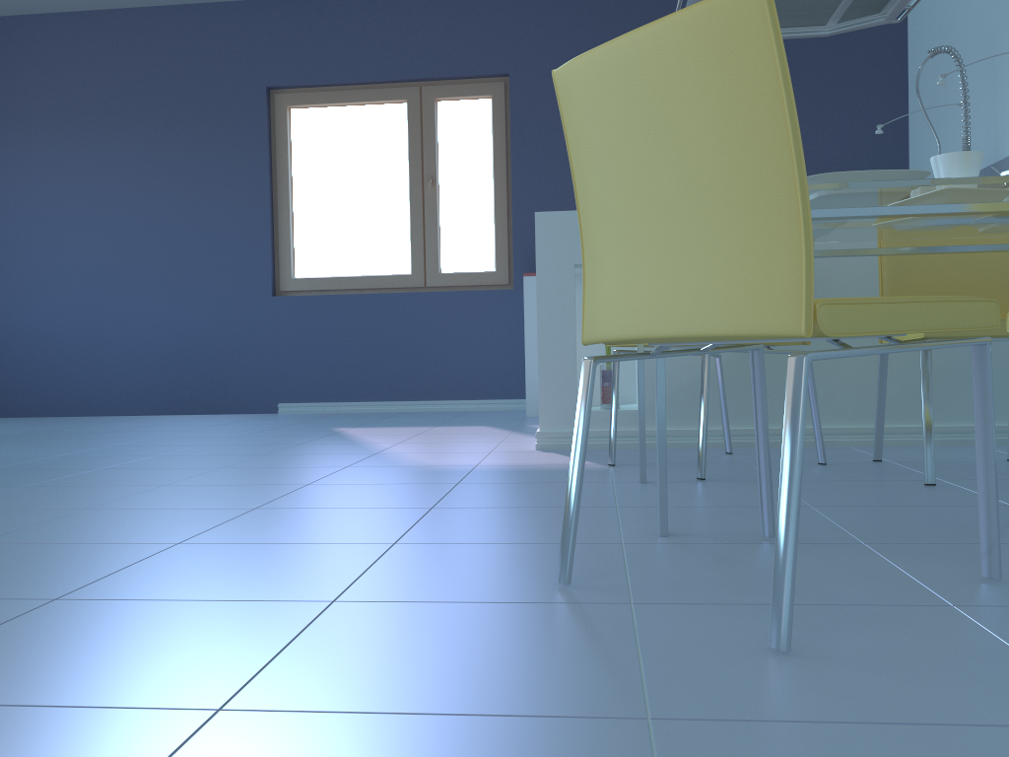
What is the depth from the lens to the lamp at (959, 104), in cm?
423.1
